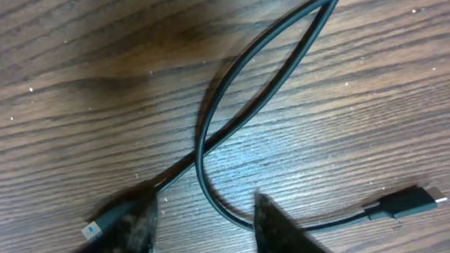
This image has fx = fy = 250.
fingertips—the small connector at (414,200) distance?
13.5 centimetres
